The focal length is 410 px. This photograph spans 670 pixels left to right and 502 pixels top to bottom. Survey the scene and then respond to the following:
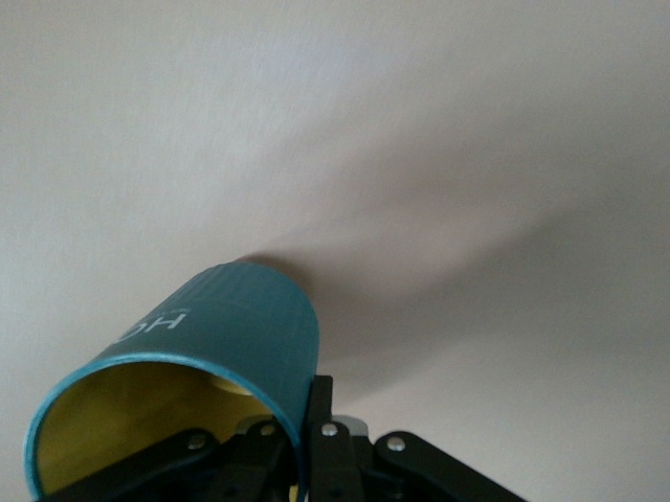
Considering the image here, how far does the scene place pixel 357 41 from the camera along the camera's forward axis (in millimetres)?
180

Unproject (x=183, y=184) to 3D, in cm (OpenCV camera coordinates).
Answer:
(-7.8, -3.5, 20.5)

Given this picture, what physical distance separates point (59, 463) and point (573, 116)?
0.790 ft

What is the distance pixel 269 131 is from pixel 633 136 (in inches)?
6.53

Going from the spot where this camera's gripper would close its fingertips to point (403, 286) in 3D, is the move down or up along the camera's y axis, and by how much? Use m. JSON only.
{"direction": "up", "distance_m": 0.042}

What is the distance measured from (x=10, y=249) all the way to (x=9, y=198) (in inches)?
1.17

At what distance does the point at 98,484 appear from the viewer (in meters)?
0.094

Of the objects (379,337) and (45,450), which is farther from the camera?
(379,337)

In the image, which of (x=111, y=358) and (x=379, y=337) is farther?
(x=379, y=337)

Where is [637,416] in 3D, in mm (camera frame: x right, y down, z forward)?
(162, 89, 217)

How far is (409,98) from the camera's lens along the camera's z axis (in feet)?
0.605

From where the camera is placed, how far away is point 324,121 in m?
0.191

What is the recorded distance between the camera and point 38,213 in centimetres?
21.8

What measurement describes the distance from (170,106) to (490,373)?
21.5 centimetres

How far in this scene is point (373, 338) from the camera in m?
0.219

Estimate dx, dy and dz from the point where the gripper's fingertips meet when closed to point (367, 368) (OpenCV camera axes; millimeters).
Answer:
(28, 4, 60)

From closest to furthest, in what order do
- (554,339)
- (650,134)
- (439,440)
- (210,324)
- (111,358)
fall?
1. (111,358)
2. (210,324)
3. (650,134)
4. (554,339)
5. (439,440)

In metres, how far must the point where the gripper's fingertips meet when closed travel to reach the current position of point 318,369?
0.063

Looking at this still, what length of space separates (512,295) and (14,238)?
271 mm

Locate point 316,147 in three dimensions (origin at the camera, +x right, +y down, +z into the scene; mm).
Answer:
(-10, -50, 194)

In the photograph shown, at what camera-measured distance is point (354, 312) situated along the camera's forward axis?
21.5 cm

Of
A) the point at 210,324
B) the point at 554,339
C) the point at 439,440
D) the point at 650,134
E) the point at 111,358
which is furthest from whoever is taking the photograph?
the point at 439,440

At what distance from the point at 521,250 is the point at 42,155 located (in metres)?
0.249

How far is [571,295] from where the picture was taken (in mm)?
202

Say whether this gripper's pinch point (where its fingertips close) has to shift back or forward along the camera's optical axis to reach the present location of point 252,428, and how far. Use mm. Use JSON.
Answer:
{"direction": "back", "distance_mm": 45}

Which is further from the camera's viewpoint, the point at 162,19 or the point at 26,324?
the point at 26,324

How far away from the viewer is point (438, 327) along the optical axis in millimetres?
214
